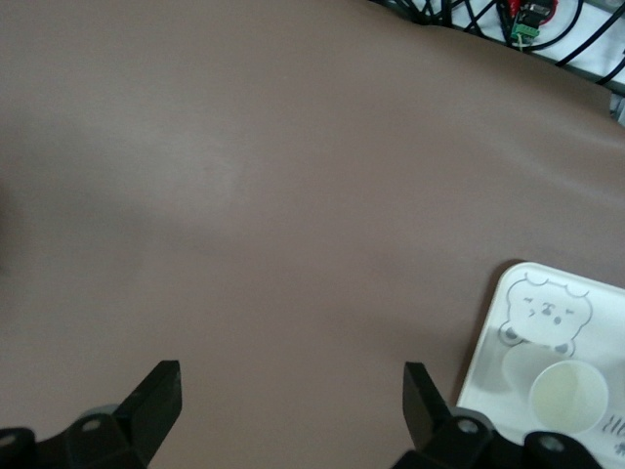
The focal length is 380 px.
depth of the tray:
0.443m
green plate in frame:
no
